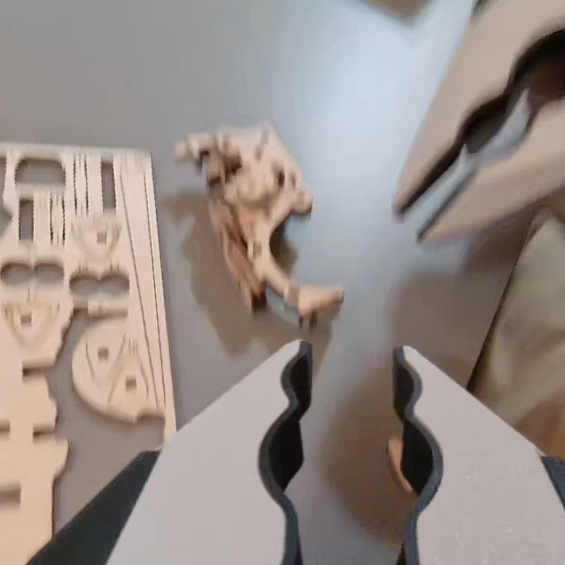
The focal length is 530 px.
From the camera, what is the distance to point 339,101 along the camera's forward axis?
0.289 metres

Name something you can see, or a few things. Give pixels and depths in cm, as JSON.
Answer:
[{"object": "model", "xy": [256, 213], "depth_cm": 21.8}, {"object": "sheet", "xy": [2, 371], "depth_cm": 18.3}]

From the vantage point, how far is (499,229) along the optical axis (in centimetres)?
25.5

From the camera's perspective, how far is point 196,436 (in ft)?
0.321

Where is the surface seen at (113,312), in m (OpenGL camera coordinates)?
(-0.057, -0.014, -0.202)

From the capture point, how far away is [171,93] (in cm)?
27.3

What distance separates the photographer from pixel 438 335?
215mm

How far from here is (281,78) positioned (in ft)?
0.959

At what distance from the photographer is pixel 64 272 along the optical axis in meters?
0.208

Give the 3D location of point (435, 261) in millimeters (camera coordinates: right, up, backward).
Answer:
(71, 7, -238)

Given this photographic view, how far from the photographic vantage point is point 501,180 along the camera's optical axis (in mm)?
164
